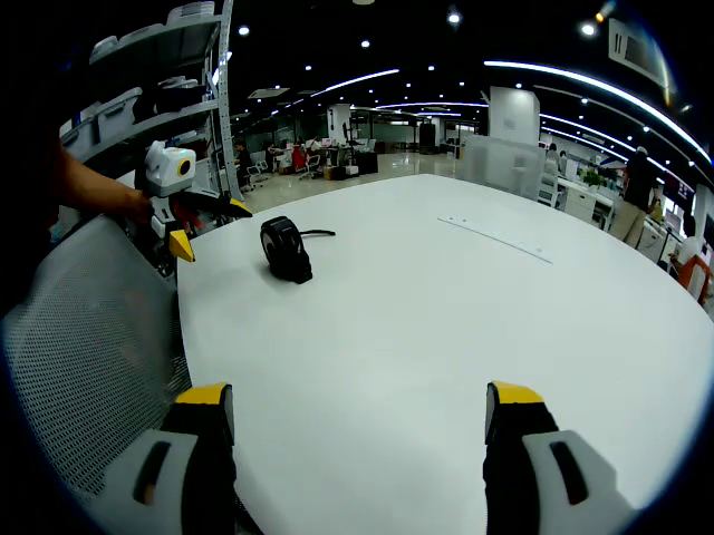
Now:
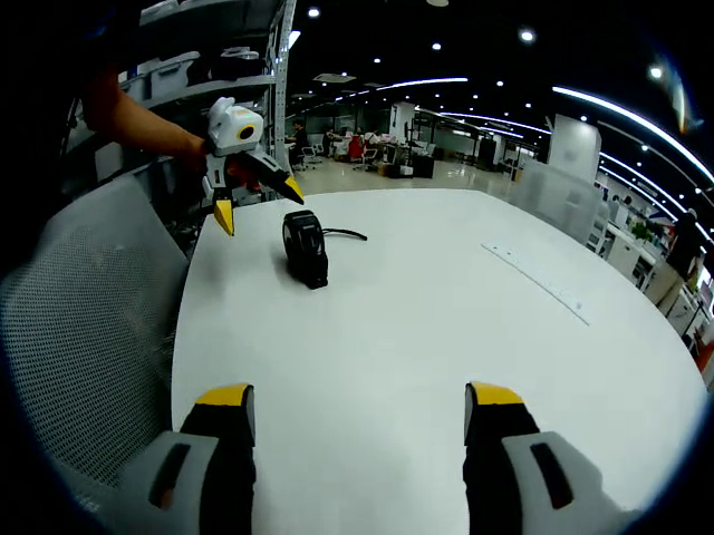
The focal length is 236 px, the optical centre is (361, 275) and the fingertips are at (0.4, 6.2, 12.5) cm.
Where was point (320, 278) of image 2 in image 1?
[306, 272]
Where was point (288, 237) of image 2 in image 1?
[269, 243]
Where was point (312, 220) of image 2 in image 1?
[288, 223]
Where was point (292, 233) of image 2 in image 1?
[273, 238]
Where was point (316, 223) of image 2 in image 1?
[292, 225]
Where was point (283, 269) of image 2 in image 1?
[268, 274]
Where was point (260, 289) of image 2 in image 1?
[250, 295]
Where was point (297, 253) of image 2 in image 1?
[279, 256]
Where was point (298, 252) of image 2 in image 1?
[280, 254]
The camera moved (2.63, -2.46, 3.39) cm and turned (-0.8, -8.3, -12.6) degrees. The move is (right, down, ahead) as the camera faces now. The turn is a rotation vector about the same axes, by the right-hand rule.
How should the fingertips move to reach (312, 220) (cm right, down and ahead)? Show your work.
In image 1: (288, 223)
Lens distortion: too large to triangulate
Estimated depth ≈ 31.0 cm
Right of the camera ≈ -6.5 cm
Down from the camera ≈ -7.6 cm
From the fingertips = (right, down, depth) - fingertips = (-6.5, -7.6, 31.0) - (0.4, 6.2, 12.5) = (-6.9, -13.8, 18.5) cm
If I closed now, would that point be between the fingertips? no
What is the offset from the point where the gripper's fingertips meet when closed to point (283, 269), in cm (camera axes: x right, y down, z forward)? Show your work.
In image 1: (268, 274)
Lens distortion: too large to triangulate
Estimated depth ≈ 34.9 cm
Right of the camera ≈ -11.8 cm
Down from the camera ≈ -1.0 cm
From the fingertips = (right, down, depth) - fingertips = (-11.8, -1.0, 34.9) - (0.4, 6.2, 12.5) = (-12.2, -7.2, 22.4) cm
If I closed now, would that point be between the fingertips? no
